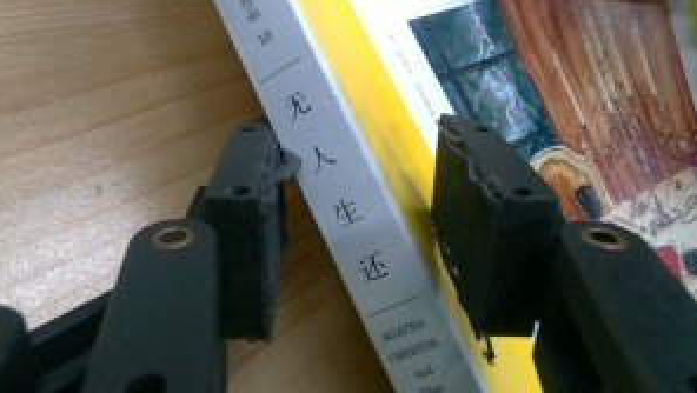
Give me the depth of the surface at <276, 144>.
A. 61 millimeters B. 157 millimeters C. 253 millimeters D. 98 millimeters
D. 98 millimeters
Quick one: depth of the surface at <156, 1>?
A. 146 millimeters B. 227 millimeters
A. 146 millimeters
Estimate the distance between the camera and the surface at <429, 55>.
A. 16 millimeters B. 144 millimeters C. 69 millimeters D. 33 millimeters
B. 144 millimeters
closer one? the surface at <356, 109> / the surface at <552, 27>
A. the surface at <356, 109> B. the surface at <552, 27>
A. the surface at <356, 109>
